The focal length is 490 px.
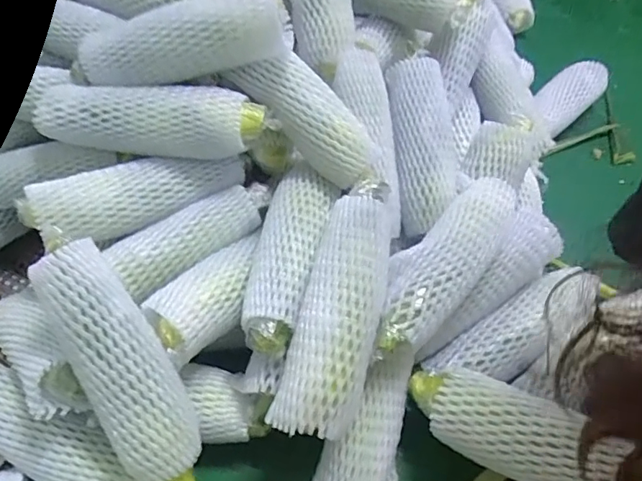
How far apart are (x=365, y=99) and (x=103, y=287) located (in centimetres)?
32.9

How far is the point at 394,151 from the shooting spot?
55.4cm

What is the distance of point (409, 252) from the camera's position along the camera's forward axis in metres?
0.46

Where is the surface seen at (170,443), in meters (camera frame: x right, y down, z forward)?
(-0.121, 0.163, 0.395)

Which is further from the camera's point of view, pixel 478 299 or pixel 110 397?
pixel 478 299

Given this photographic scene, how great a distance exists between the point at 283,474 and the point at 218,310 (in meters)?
0.18

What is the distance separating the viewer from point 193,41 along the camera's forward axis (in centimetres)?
46.7

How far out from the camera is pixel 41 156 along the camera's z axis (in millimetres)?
537

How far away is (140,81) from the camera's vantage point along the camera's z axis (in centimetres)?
50.2

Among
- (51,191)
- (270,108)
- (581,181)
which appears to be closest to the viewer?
(51,191)

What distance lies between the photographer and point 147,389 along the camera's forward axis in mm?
394

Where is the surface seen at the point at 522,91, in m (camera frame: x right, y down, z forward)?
(0.281, -0.209, 0.689)

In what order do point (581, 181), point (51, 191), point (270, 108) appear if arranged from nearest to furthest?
point (51, 191), point (270, 108), point (581, 181)

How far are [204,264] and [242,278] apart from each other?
40 mm

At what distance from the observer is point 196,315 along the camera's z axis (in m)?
0.44

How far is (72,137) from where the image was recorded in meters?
0.50

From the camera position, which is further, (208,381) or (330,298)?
(208,381)

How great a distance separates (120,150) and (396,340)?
1.103ft

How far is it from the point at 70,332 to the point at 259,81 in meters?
0.29

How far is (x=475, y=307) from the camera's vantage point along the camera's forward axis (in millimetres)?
509

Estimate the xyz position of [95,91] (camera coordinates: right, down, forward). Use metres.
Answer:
(-0.226, -0.149, 0.494)

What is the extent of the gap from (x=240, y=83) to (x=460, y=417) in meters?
0.38

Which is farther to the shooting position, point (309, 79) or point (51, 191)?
point (309, 79)
